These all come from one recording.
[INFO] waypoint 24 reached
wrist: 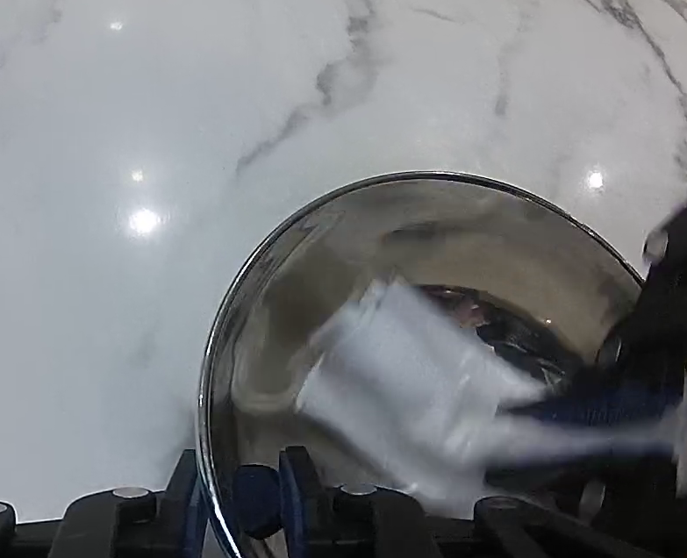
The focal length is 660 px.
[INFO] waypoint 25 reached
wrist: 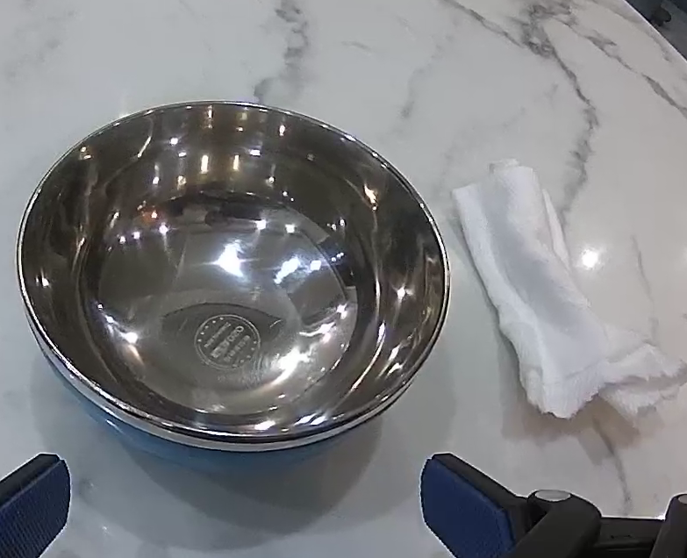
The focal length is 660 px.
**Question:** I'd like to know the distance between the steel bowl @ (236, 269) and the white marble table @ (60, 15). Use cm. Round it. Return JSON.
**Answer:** {"value_cm": 25}

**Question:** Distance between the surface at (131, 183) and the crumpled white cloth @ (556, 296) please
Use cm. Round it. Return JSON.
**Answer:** {"value_cm": 18}

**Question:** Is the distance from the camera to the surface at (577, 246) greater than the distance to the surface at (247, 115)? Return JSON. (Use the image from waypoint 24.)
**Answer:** {"value": false}

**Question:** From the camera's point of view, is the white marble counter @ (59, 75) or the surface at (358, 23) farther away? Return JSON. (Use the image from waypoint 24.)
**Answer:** {"value": "surface at (358, 23)"}

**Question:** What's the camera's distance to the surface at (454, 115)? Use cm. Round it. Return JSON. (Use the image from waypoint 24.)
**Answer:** {"value_cm": 28}

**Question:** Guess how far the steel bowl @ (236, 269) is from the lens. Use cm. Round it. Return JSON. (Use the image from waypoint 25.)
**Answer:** {"value_cm": 22}

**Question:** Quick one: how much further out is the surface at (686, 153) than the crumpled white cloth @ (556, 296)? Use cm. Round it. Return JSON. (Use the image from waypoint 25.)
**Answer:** {"value_cm": 15}

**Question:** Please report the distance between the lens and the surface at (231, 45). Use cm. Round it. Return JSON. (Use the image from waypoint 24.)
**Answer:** {"value_cm": 27}

